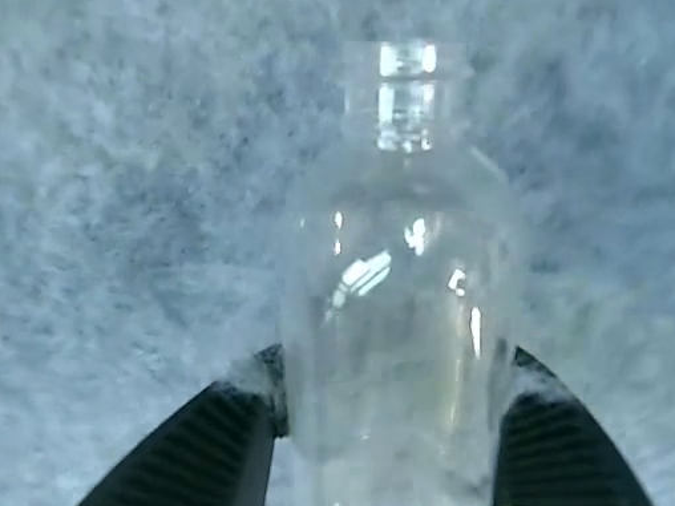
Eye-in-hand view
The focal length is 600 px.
How far back from the lens is the uncapped bottle at pixel (396, 302)? Answer: Relative to the camera, the uncapped bottle at pixel (396, 302) sits at a depth of 12.2 cm.
How far would I have to move to get from the uncapped bottle at pixel (396, 302) to the spot at (576, 132) in a straight line? Answer: The segment joining the uncapped bottle at pixel (396, 302) and the spot at (576, 132) has a length of 4.6 cm.
Between the spot at (189, 396) and the spot at (514, 206), how far is it? Answer: The actual distance between the spot at (514, 206) and the spot at (189, 396) is close to 8.9 cm.
I want to know how far the spot at (121, 345) is from the camera. Answer: The depth of the spot at (121, 345) is 13.6 cm.
What's the distance to the spot at (532, 274) from the camera position? Answer: From where the picture was taken, the spot at (532, 274) is about 12.7 cm away.
How far does the camera sit from the spot at (363, 140)? Answer: The picture puts the spot at (363, 140) at a depth of 10.5 cm.
depth of the spot at (514, 206) Answer: The spot at (514, 206) appears at a camera distance of 11.7 cm.
Find the real distance, not the image one, between the spot at (121, 345) and the spot at (33, 419). Answer: As the crow flies, the spot at (121, 345) to the spot at (33, 419) is 3.7 cm.
